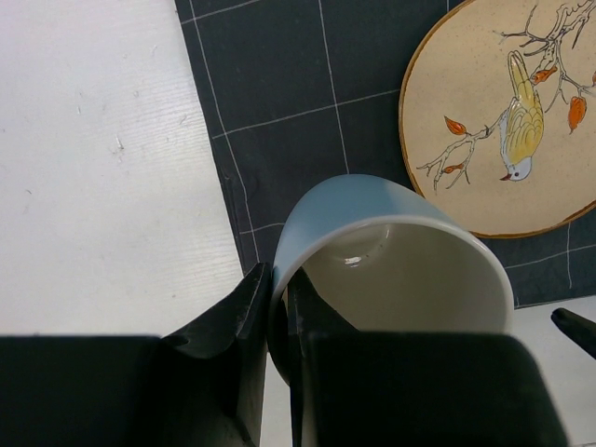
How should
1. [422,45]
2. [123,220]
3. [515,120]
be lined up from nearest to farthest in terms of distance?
[422,45]
[515,120]
[123,220]

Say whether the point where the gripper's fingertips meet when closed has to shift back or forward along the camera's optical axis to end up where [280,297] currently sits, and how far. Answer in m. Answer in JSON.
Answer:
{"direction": "back", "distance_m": 0.032}

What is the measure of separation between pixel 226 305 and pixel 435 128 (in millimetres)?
264

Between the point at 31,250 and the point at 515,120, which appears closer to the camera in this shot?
the point at 515,120

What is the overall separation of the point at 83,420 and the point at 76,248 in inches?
14.09

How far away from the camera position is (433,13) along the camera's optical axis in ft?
0.916

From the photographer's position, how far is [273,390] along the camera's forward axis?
0.388 m

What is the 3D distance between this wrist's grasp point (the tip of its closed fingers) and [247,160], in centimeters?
17.7

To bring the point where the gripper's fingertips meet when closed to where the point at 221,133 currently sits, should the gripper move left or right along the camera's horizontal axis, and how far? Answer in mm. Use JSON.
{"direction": "left", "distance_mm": 54}

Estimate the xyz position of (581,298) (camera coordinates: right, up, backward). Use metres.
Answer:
(0.287, -0.069, -0.359)

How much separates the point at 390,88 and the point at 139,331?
327 mm

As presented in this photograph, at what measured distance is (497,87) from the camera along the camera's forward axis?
0.291 m

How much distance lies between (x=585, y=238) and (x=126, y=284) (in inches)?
17.16

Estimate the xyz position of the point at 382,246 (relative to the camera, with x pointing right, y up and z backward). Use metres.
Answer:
(0.051, -0.010, -0.213)

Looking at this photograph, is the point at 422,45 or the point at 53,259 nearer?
the point at 422,45

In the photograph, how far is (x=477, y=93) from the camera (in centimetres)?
29.2

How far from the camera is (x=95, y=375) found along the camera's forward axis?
0.032m

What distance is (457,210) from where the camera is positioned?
0.315m

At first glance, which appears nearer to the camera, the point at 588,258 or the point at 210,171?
the point at 210,171

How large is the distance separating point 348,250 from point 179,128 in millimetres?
184

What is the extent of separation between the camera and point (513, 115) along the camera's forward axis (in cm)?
29.8

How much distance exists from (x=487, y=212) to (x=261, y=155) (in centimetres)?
20.3

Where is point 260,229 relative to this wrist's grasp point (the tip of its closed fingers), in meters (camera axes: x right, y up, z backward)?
(-0.025, 0.017, -0.178)

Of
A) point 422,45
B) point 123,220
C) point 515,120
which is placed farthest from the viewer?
point 123,220

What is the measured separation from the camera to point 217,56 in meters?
0.284

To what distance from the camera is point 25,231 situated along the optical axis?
0.331 metres

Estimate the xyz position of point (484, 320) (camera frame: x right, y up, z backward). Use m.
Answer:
(0.069, -0.033, -0.131)
